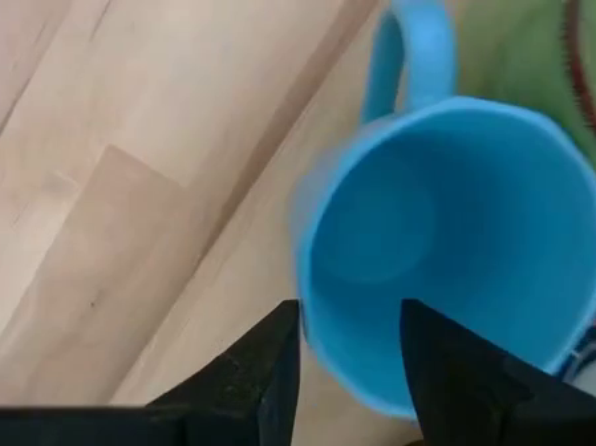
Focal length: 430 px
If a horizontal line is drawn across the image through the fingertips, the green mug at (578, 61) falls above it.
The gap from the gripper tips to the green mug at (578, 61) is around 8 cm.
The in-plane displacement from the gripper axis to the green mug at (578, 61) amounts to 5 cm right and 6 cm up.
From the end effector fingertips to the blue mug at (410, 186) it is 10 cm.
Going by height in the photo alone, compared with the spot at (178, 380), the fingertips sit higher.
